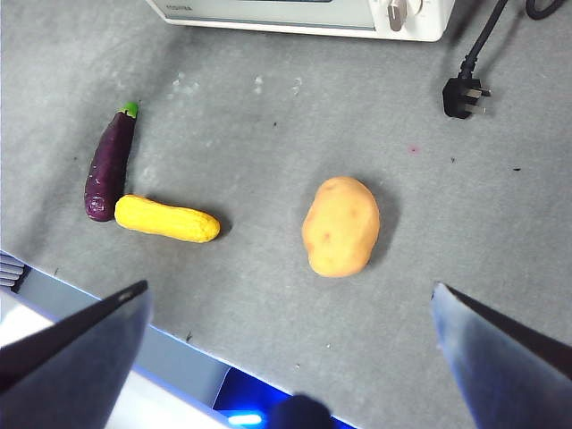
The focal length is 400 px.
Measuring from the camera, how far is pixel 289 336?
1.251ft

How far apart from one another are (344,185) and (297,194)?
0.083 meters

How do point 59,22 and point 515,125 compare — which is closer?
point 515,125

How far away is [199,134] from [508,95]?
13.36 inches

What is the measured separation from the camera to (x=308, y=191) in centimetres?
42.1

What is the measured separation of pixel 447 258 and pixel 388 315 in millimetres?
72

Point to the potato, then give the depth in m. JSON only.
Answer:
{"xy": [340, 226], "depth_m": 0.336}

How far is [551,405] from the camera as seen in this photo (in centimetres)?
8.2

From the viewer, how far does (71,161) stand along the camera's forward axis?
1.869 ft

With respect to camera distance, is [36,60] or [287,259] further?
[36,60]

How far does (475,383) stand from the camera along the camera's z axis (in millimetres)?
107

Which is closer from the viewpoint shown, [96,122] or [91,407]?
[91,407]

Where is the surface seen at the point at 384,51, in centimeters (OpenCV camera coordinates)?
(9.9, -17.6, 43.9)

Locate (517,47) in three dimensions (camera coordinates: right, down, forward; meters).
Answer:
(0.214, -0.158, 0.387)

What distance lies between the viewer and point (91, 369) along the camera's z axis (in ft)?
0.316

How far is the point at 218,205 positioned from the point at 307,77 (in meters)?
0.179

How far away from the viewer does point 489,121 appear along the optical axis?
1.230ft

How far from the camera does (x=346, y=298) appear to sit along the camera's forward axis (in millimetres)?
373
